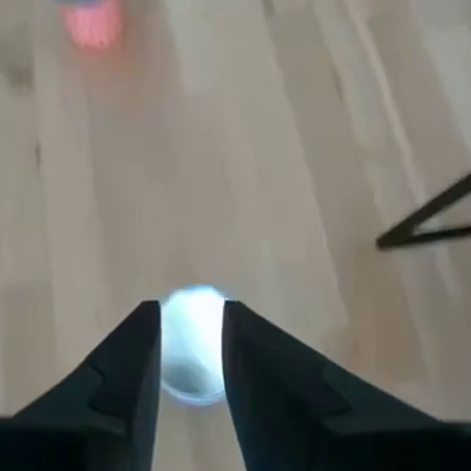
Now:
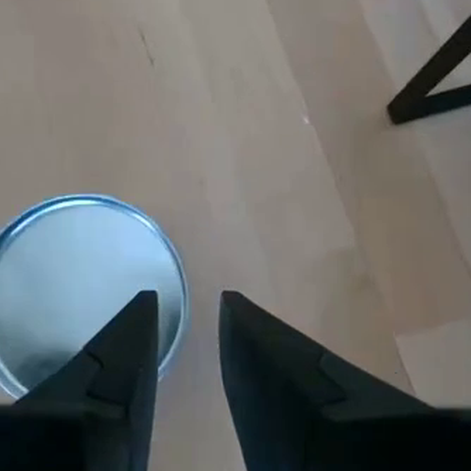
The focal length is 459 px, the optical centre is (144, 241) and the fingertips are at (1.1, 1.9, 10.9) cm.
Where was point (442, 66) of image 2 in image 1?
[418, 218]
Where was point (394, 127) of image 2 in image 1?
[380, 253]
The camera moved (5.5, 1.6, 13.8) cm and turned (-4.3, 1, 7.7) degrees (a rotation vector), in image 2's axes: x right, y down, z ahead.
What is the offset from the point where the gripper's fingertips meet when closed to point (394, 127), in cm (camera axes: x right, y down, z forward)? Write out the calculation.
Match in image 1: (380, 253)
Lens distortion: small
Without the rotation = (380, 253) rotated by (4.3, -1, -7.7) degrees = (368, 188)
Disparity in y = 188 - 127 = 61 px
Pixels from centre = 188 - 241 = -53 px
Depth = (focal length * move down - pixels from centre * move ahead) / disparity = (459 * 1.6 - (-53) * 13.8) / 61 = (734.4 - (-731.4)) / 61 = 1465.8 / 61 = 24.0 cm
Right of the camera = (x - centre x) * depth / focal length = (394 - 144) * 24.0 / 459 = 13.1 cm
Down from the camera = (y - centre y) * depth / focal length = (127 - 241) * 24.0 / 459 = -6.0 cm
From the fingertips = (right, down, depth) - fingertips = (13.1, -6.0, 24.0) - (1.1, 1.9, 10.9) = (12.0, -7.9, 13.1) cm
Between the fingers? no
